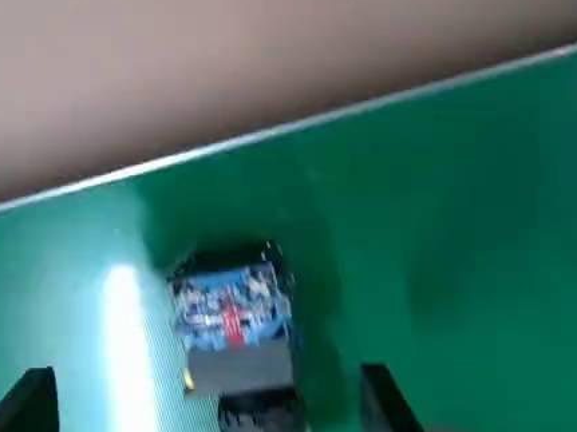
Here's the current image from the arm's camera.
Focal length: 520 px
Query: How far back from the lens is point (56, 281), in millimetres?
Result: 184 mm.
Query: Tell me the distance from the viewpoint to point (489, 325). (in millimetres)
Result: 178 mm.
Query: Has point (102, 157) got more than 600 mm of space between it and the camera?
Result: No.
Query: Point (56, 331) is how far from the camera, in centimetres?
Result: 18.8 cm.
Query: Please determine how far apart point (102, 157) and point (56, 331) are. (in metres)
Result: 0.091 m.
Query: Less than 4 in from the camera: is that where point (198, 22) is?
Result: No.
